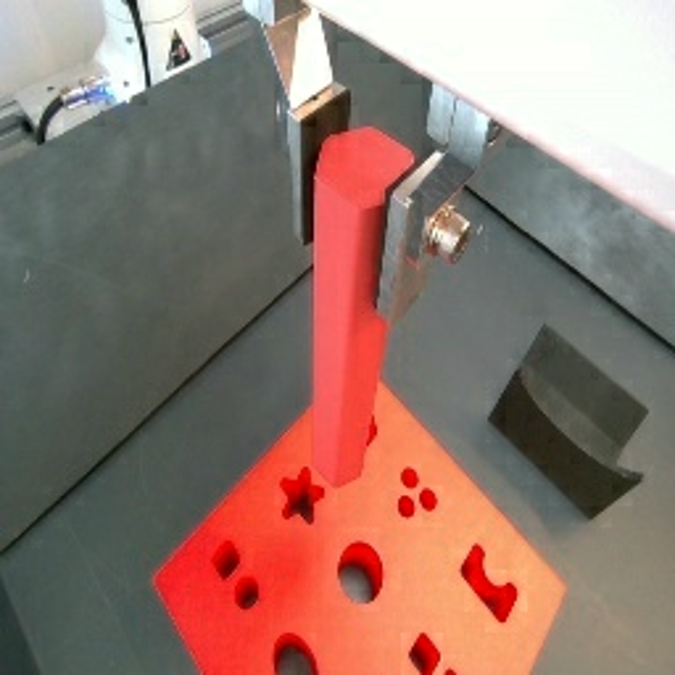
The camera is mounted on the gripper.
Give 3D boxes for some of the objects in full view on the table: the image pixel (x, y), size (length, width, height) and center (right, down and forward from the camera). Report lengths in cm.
black curved block: [560, 410], [11.7, 10.7, 6.3], [23.9, 5.6, 42.1] cm

